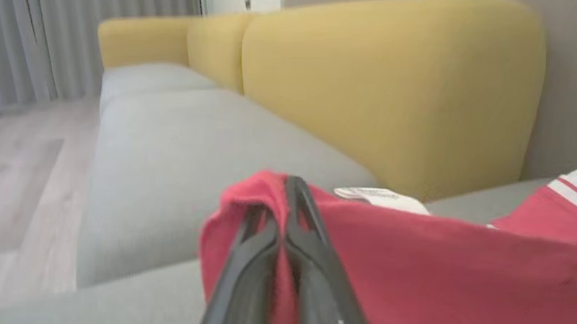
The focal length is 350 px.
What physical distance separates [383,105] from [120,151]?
60.2 centimetres

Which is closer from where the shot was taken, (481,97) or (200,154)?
(481,97)

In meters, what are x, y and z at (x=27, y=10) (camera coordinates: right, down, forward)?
(-2.222, -1.293, 2.855)

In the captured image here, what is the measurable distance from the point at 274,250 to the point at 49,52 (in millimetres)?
3765

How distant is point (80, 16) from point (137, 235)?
331.5 cm

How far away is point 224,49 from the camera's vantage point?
5.646ft

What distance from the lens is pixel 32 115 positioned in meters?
2.638

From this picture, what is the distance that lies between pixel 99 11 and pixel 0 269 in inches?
112.60

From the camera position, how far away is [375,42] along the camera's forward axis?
745 mm

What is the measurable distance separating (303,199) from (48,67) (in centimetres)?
375.7

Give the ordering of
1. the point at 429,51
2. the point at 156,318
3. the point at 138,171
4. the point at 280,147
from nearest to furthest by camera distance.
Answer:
the point at 156,318 < the point at 429,51 < the point at 138,171 < the point at 280,147

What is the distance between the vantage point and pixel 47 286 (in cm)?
89.9

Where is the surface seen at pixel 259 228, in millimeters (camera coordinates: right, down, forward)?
(-7, 16, 87)

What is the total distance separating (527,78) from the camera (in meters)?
0.677

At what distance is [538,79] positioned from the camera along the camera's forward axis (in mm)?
700

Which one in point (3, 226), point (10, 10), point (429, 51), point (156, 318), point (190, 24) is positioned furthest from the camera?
point (10, 10)

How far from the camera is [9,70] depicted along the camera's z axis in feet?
9.586

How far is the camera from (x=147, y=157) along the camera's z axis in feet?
2.453

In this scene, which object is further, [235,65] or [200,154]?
[235,65]

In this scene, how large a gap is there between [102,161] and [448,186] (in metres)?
0.741

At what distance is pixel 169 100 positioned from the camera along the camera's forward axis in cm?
124.5

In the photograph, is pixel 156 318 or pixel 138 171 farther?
pixel 138 171

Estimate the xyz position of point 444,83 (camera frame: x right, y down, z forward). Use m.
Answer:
(0.276, -0.140, 0.625)
